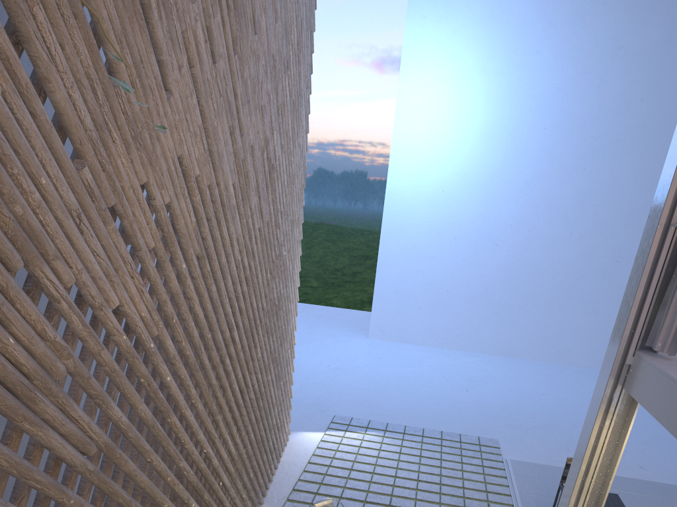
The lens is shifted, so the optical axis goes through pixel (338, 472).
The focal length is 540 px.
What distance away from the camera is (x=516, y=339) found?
326 inches

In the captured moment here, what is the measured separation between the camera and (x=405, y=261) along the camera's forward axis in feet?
26.6

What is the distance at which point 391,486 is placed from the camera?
4.05 m

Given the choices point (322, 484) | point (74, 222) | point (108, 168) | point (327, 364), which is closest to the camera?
point (74, 222)

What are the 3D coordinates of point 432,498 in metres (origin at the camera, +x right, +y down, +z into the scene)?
(0.67, 0.19, 3.91)

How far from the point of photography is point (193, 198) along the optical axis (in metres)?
1.64

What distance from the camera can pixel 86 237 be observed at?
1043 millimetres

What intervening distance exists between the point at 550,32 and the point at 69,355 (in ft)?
27.3

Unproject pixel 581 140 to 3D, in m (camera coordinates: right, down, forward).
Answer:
(3.18, -4.34, 7.12)

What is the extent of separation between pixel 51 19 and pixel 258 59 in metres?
1.60

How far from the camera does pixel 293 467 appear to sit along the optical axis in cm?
418

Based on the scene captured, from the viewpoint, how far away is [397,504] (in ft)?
12.4

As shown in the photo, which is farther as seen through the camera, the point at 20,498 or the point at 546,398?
the point at 546,398

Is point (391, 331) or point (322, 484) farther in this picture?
point (391, 331)

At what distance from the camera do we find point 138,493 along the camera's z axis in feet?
5.27

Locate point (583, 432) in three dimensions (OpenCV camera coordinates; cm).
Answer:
(116, -19, 258)

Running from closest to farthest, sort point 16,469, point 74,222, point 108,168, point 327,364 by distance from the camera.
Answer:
point 16,469 < point 74,222 < point 108,168 < point 327,364

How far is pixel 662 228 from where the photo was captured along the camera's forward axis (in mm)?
2089

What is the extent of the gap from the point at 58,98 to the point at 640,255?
2165 mm

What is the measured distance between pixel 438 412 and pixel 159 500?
443 cm

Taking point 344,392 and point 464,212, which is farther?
point 464,212

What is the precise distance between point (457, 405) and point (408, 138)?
412 cm

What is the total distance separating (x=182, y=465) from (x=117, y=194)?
862 millimetres
